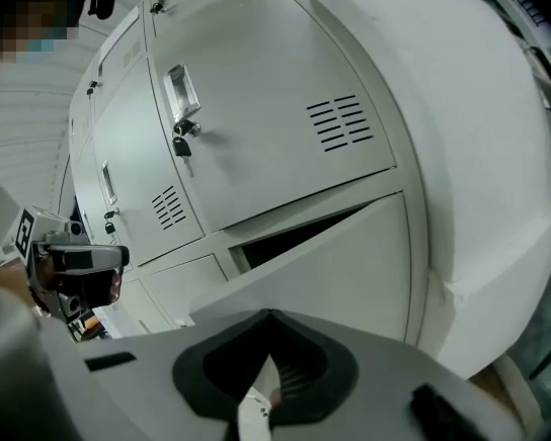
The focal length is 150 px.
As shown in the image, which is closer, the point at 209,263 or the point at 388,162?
the point at 388,162

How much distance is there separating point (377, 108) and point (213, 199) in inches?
9.45

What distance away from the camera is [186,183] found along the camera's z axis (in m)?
0.218

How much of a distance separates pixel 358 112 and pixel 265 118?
4.37 inches

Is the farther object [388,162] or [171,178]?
[171,178]

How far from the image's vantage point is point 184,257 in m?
0.250

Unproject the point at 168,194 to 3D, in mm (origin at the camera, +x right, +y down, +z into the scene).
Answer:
(-181, -47, 228)

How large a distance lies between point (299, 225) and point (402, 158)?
6.35 inches

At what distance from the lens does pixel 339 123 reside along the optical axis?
160mm

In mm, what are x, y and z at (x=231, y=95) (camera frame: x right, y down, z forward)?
(-54, -161, 164)

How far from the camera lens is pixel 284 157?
0.175m

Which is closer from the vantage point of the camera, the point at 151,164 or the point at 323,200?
the point at 323,200

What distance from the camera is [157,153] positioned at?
0.216 m

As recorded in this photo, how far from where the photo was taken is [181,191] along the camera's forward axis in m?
0.223

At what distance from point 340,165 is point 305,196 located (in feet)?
0.185

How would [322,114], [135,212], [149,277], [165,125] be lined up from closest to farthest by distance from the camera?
[322,114], [165,125], [135,212], [149,277]

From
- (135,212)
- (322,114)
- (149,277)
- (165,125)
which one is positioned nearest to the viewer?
(322,114)

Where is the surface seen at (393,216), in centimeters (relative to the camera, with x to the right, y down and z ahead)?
(14.5, -0.7, 16.3)

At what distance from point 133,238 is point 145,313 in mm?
292

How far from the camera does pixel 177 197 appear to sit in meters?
0.226

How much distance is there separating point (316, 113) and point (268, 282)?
189 mm

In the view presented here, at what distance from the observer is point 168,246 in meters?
0.252

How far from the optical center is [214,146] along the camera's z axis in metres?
0.179
